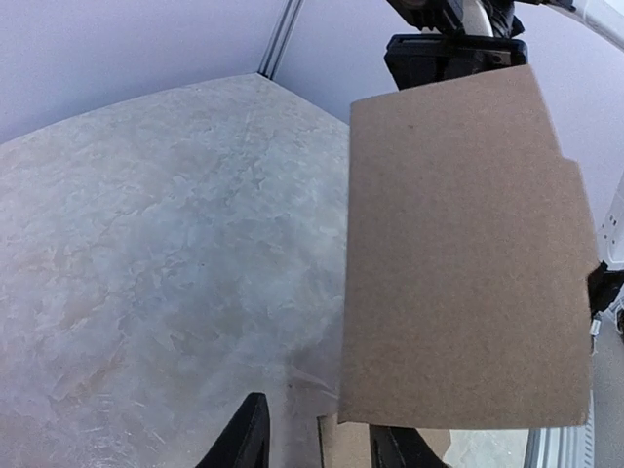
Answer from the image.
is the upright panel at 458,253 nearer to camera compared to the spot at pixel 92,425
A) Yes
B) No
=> A
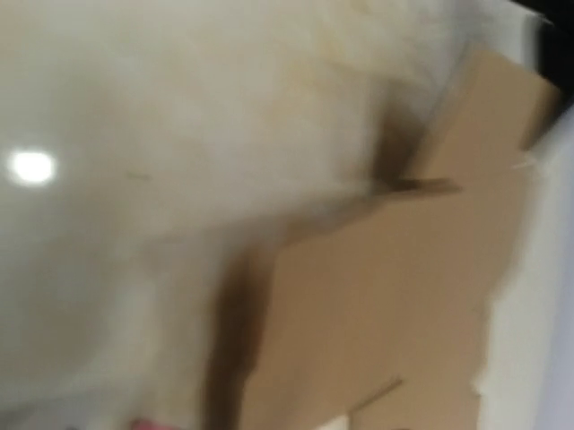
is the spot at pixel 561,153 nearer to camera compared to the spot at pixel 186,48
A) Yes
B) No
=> B
